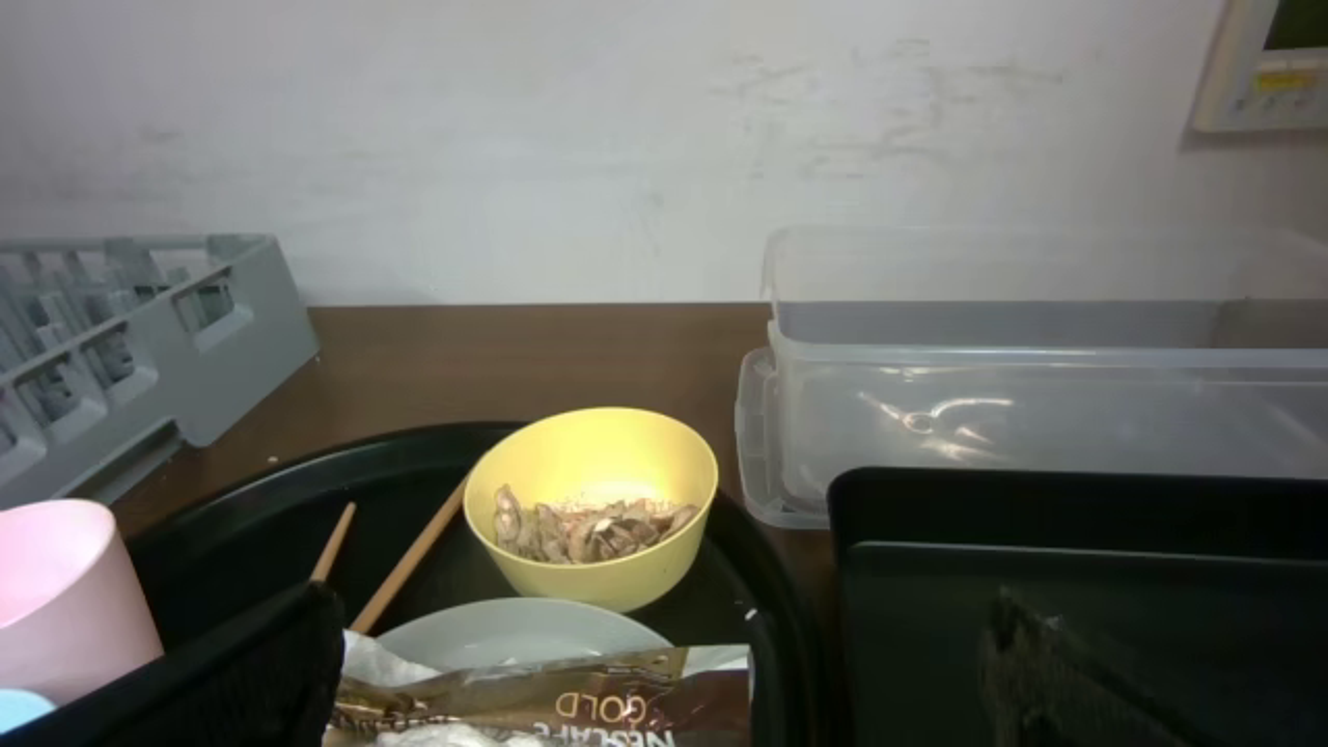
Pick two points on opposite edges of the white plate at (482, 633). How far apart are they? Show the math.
True span ≈ 10.5 cm
Opposite edges: (380, 642), (633, 621)
Span in the image = √((633 − 380)² + (642 − 621)²) = 254 px
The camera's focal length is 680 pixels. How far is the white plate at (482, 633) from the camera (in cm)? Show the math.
Depth = focal length × true span / span in the image = 680 × 10.5 / 254 = 28.1 cm
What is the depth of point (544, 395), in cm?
49.8
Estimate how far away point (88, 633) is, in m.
0.238
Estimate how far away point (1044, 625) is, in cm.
8.0
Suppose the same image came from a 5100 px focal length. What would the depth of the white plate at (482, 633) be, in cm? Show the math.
Depth = focal length × true span / span in the image = 5100 × 10.5 / 254 = 210.8 cm
